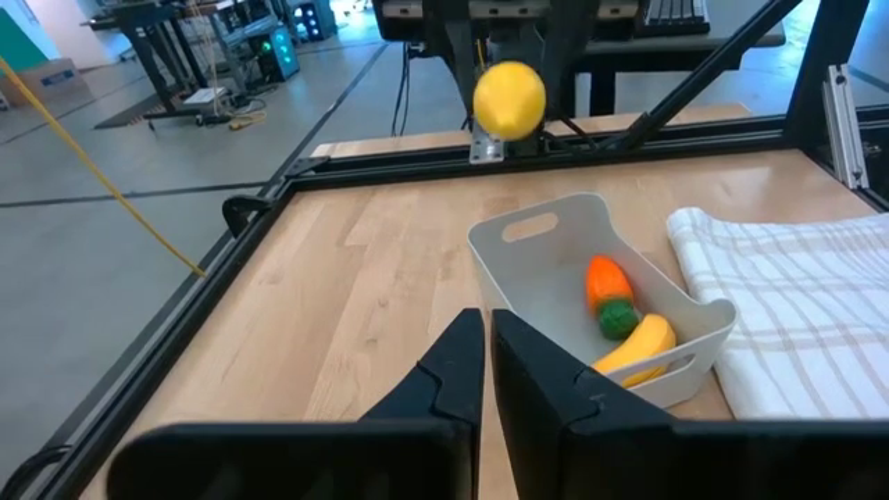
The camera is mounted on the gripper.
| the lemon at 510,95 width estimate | 4.1 cm |
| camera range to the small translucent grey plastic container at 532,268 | 44.5 cm |
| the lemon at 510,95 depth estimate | 25.5 cm |
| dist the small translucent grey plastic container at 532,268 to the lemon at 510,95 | 22.3 cm |
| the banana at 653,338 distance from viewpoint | 34.1 cm |
